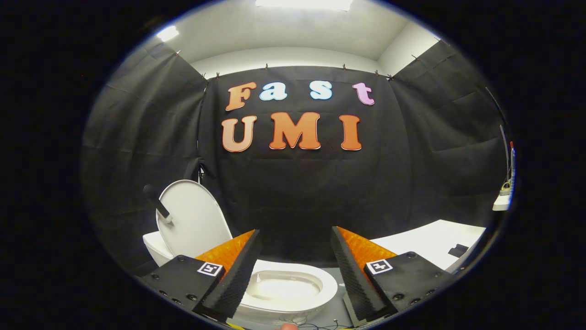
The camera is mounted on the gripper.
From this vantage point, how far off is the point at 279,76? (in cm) 108.0 cm
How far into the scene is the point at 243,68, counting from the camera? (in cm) 110.8 cm
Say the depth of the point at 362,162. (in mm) 1007 mm
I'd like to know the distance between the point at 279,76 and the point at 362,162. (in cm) 110.8 cm
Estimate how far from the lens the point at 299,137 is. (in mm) 1050 mm
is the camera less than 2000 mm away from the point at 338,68 Yep
